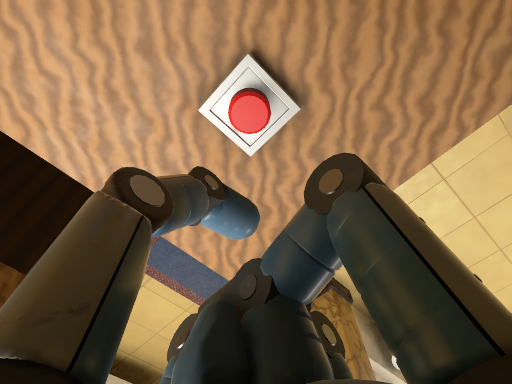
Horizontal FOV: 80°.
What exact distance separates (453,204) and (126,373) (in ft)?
7.531

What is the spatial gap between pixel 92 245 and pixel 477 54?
0.469 metres

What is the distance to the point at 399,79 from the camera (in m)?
0.387

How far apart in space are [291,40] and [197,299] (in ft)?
5.324

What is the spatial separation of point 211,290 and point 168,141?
1414 millimetres

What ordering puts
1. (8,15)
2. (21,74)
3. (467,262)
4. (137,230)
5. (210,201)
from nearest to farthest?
(137,230), (210,201), (8,15), (21,74), (467,262)

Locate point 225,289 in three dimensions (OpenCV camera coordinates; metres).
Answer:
(-0.010, 0.033, 0.104)

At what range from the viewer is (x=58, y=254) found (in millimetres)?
66

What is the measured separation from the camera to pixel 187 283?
1.660m

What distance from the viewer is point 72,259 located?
0.213 ft

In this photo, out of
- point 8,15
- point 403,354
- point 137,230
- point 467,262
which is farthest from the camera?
point 467,262

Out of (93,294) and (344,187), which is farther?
(344,187)

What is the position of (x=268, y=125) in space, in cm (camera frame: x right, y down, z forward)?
(1.6, -8.7, 40.0)

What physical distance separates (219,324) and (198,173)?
6.5cm

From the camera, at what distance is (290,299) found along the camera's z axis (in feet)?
0.293

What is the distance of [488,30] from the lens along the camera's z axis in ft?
1.182

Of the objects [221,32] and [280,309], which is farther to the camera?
[221,32]

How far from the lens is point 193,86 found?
38.7cm

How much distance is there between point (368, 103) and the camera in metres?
0.401

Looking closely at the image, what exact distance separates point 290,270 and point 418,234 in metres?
0.037

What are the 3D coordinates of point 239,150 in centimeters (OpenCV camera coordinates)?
(-2.3, -5.9, 43.2)

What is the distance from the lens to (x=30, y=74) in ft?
1.238
